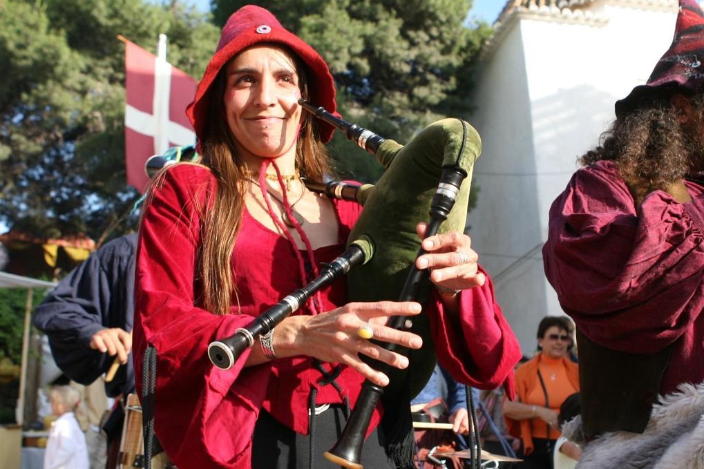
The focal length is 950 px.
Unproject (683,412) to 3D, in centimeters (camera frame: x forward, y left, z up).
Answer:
(199, -71, -38)

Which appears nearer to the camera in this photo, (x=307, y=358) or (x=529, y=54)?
(x=307, y=358)

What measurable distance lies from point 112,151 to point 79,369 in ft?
52.6

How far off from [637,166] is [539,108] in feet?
59.0

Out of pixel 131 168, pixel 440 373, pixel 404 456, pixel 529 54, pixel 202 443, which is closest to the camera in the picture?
pixel 202 443

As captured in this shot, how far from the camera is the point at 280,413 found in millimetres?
1905

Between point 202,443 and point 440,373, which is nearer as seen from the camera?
point 202,443

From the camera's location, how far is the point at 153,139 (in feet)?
26.8

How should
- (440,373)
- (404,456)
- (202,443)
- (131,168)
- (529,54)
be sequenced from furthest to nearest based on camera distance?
(529,54) → (131,168) → (440,373) → (404,456) → (202,443)

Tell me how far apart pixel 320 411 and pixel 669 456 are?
0.72 meters

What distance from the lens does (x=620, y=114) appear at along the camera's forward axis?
2.52m

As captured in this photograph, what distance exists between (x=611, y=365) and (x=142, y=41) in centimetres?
2009

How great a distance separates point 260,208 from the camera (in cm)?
218

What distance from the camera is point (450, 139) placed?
187 cm

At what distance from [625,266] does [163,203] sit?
3.29ft

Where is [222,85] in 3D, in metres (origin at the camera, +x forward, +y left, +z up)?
(2.35, 0.32, 0.36)

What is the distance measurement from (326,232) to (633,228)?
2.30 ft

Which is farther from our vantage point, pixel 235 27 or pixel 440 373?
pixel 440 373

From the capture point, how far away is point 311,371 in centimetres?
195

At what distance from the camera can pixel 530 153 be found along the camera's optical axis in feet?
64.8

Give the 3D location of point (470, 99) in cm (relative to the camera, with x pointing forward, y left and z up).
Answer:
(2290, -288, 328)

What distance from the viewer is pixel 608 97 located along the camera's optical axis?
20.4 meters

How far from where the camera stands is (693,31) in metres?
2.54
